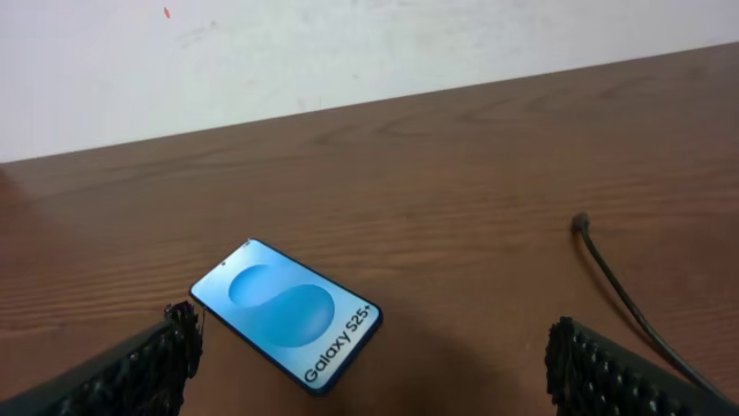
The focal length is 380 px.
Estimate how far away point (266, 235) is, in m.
0.377
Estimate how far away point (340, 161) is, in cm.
46.7
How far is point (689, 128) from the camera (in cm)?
42.6
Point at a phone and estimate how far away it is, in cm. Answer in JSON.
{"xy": [304, 319], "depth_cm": 28.2}
